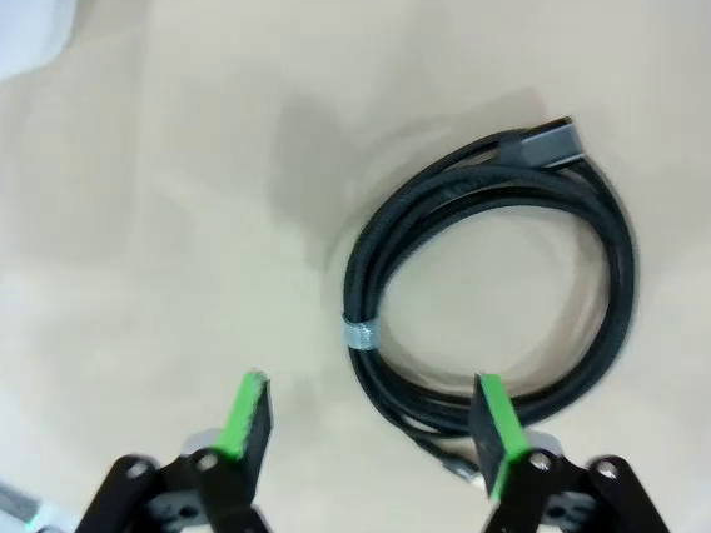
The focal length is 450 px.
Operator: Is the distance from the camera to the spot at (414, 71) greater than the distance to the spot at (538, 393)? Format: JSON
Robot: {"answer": false}
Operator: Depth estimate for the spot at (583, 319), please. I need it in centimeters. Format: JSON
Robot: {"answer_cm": 20.4}
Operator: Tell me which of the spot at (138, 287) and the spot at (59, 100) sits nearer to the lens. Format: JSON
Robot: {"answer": "spot at (59, 100)"}
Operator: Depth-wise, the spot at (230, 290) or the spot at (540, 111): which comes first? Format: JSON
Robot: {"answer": "spot at (540, 111)"}
